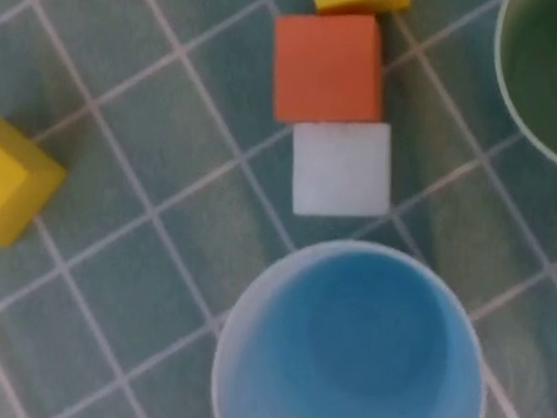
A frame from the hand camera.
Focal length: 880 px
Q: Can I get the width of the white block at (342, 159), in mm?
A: About 34 millimeters, judging by the image.
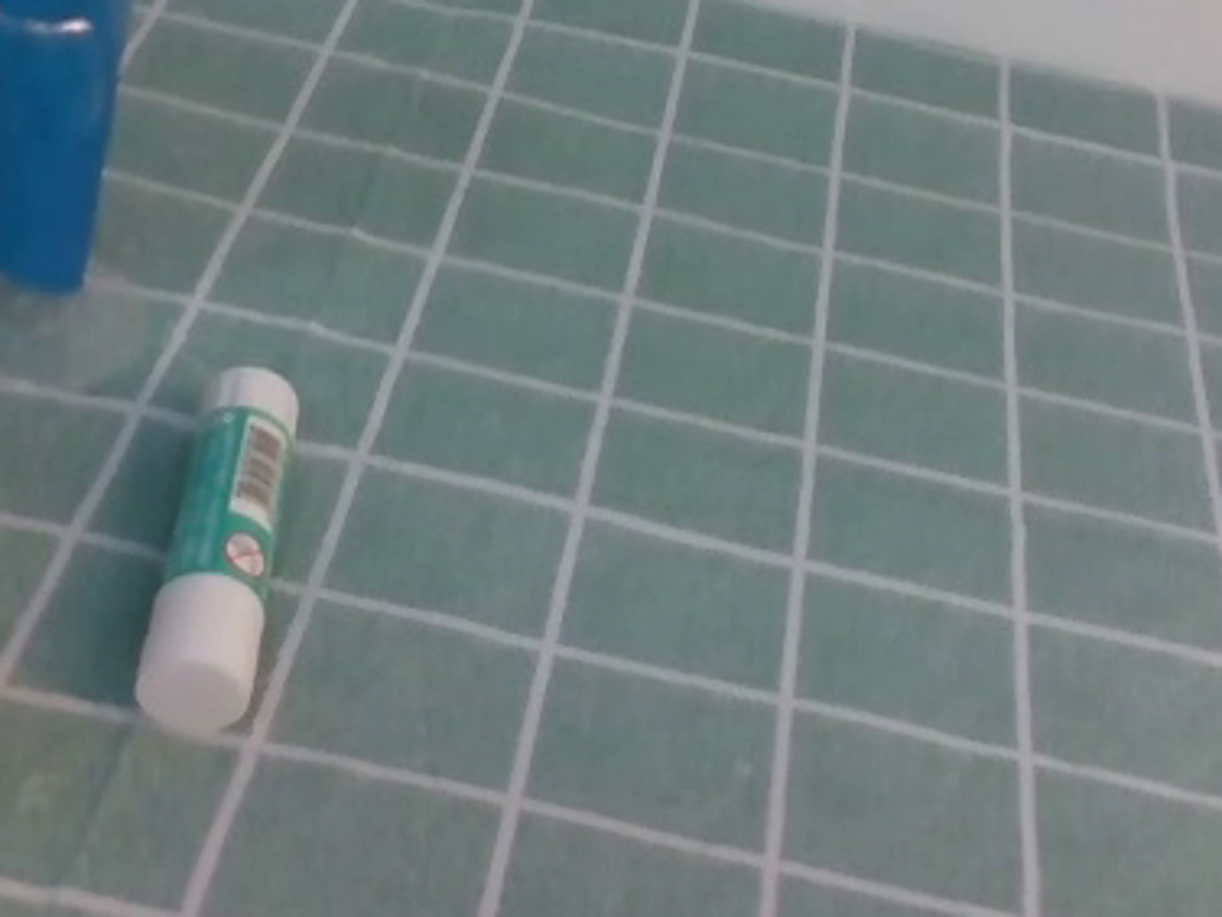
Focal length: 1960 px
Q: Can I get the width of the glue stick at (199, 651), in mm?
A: About 18 millimeters, judging by the image.
